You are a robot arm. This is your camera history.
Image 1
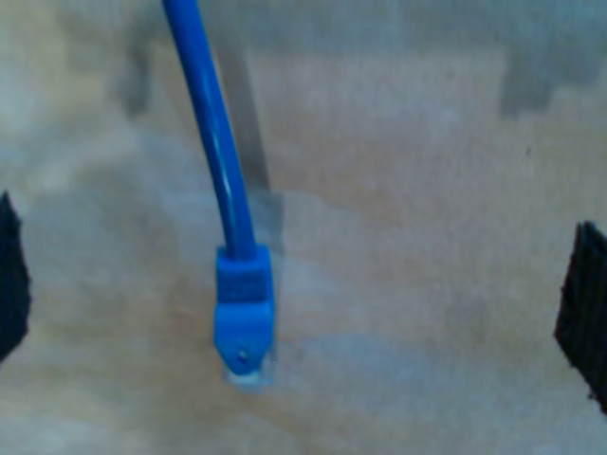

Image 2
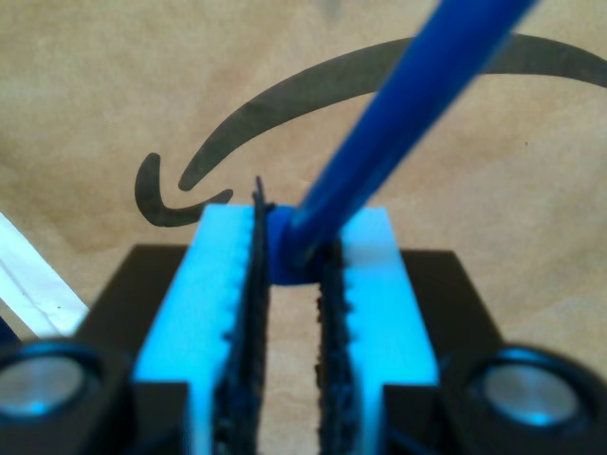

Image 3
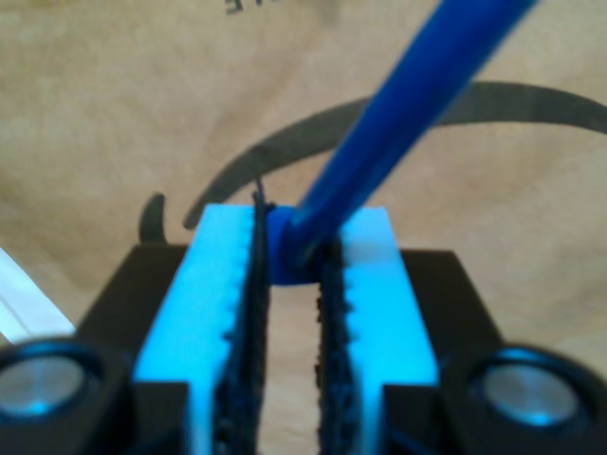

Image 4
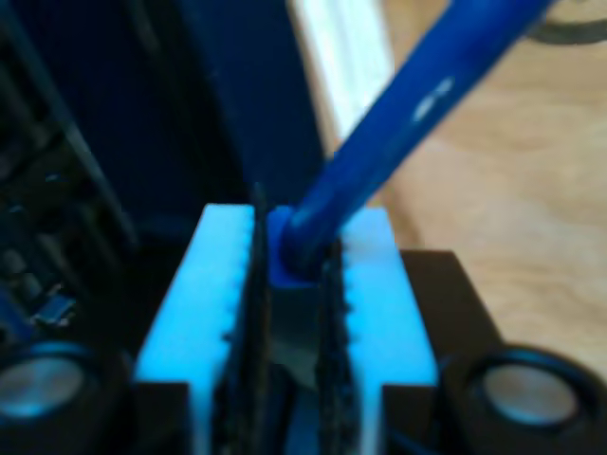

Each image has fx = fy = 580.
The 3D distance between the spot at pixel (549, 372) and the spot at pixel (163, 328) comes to 2 inches.
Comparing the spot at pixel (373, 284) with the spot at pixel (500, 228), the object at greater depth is the spot at pixel (500, 228).
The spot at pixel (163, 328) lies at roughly 3 inches from the camera.
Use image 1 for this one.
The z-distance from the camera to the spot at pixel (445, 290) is 6 inches.
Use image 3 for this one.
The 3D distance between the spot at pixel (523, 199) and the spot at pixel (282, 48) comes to 6 inches.
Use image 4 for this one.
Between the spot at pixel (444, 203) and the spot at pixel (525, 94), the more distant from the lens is the spot at pixel (444, 203).
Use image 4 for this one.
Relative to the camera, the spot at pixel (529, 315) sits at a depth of 15 inches.
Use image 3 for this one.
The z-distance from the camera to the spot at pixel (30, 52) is 10 inches.
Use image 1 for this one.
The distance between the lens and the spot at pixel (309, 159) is 6 inches.
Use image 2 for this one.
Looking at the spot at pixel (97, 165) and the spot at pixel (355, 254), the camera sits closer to the spot at pixel (355, 254).
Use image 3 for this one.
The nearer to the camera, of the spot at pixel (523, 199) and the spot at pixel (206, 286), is the spot at pixel (206, 286).
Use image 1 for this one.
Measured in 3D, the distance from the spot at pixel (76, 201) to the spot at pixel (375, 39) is 3 inches.
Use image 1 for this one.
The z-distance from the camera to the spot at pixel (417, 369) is 6 inches.
